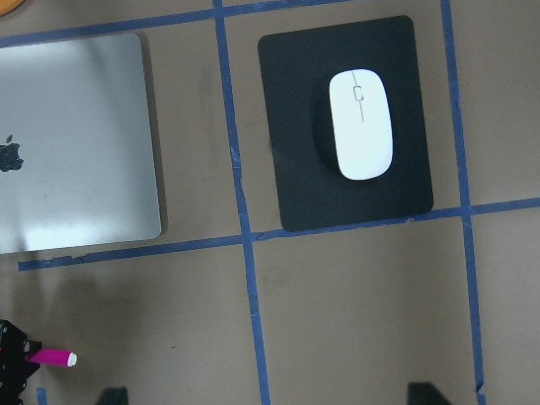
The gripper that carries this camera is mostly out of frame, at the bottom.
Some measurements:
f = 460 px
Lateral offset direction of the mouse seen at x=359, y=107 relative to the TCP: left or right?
Right
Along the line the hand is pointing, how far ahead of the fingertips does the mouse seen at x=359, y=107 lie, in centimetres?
32.3 centimetres
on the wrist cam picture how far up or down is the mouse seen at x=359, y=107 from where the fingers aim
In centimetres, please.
14.7 centimetres up
